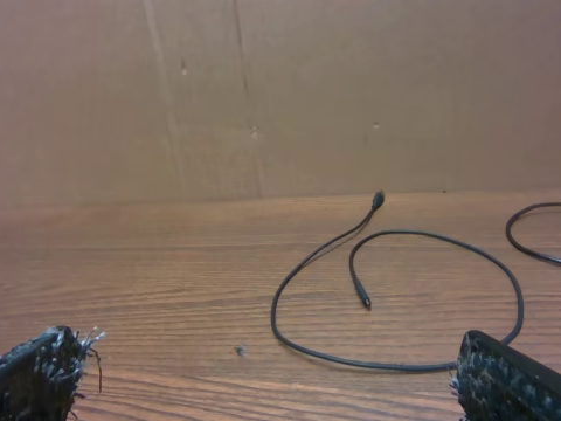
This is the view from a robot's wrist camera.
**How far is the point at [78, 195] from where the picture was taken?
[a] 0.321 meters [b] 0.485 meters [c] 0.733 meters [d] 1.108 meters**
[c]

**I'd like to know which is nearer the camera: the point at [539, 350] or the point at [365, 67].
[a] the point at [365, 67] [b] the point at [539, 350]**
[b]

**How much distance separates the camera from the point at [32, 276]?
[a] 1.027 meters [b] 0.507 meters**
[b]

